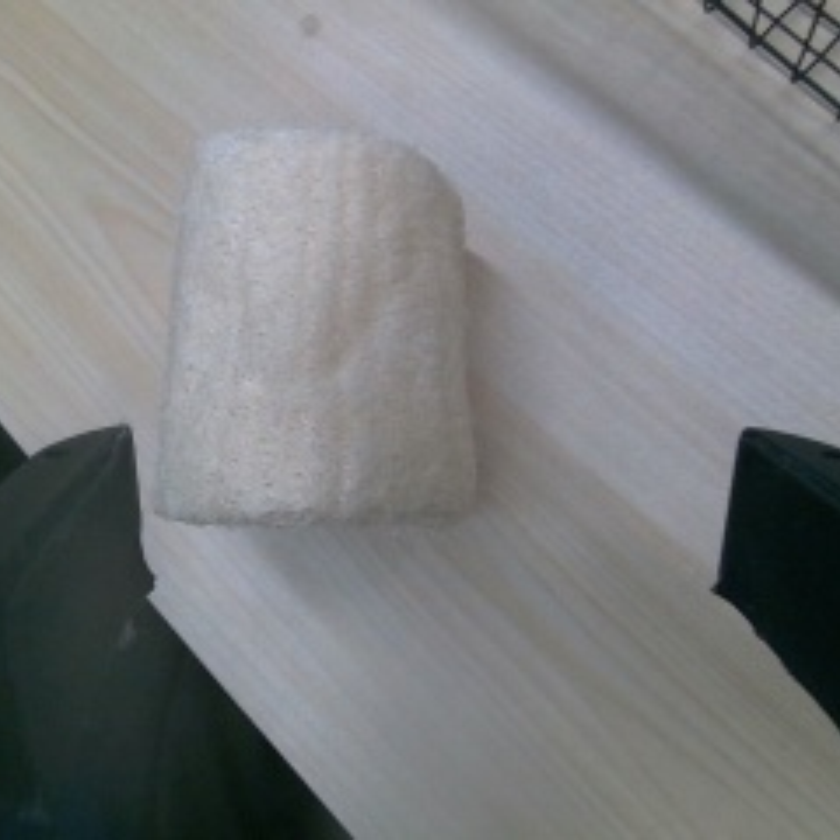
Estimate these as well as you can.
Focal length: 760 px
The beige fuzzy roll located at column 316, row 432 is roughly 5.8cm across.
